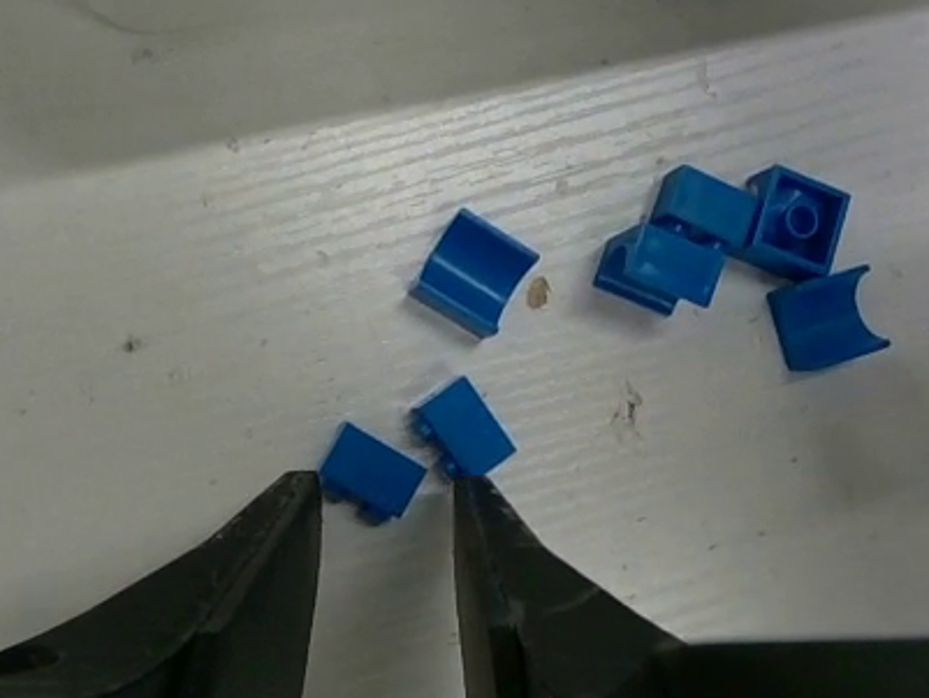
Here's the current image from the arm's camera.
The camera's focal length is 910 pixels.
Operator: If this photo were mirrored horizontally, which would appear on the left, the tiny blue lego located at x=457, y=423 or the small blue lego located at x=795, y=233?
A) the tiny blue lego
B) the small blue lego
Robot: B) the small blue lego
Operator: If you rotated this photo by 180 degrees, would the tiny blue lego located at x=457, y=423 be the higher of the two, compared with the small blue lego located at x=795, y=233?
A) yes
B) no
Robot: A) yes
